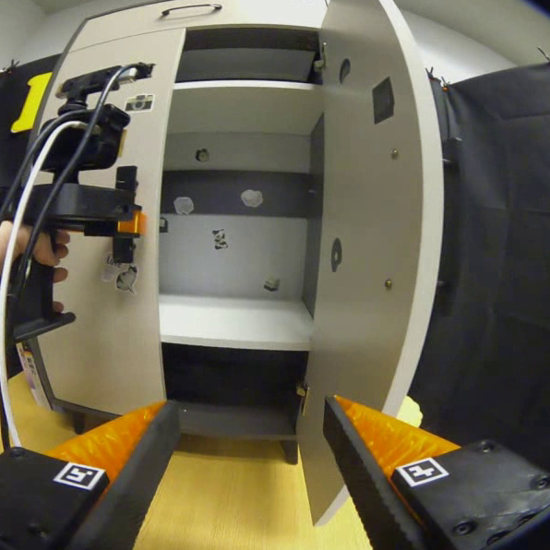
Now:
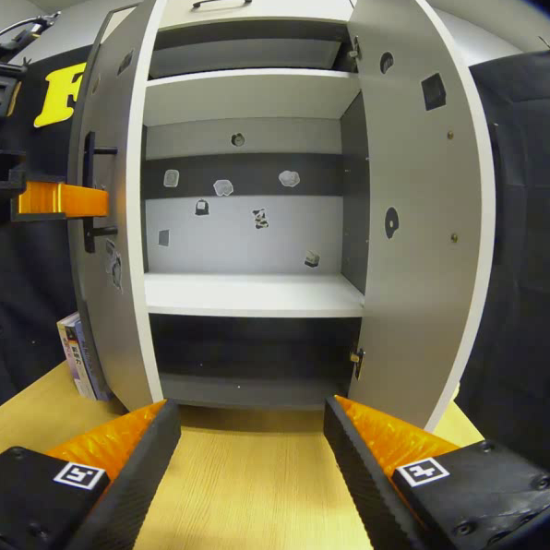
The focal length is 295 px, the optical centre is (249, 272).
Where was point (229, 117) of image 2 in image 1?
[194, 131]
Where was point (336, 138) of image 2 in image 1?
[304, 156]
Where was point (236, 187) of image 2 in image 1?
[197, 205]
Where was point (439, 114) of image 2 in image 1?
[386, 128]
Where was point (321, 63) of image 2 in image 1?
[294, 75]
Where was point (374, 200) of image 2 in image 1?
[326, 224]
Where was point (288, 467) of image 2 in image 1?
[232, 494]
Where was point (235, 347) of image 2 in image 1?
[191, 368]
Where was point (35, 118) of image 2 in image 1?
[13, 123]
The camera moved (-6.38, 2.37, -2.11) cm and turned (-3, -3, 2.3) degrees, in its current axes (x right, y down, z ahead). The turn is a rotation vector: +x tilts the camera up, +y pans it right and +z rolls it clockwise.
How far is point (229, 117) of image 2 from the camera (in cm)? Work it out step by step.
In image 1: (194, 131)
Lens distortion: too large to triangulate
Depth: about 64.2 cm
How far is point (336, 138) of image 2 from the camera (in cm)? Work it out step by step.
In image 1: (304, 156)
Lens distortion: too large to triangulate
Depth: about 63.5 cm
